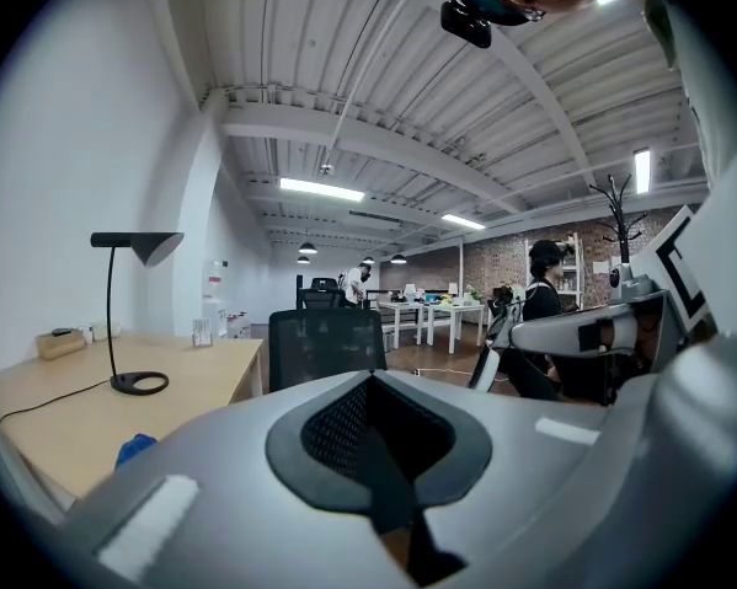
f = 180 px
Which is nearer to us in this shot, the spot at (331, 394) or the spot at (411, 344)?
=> the spot at (331, 394)
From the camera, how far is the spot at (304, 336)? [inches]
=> 29.2 inches
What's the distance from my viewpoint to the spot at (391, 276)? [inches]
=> 215.9 inches
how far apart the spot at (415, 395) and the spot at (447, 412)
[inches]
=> 0.7 inches
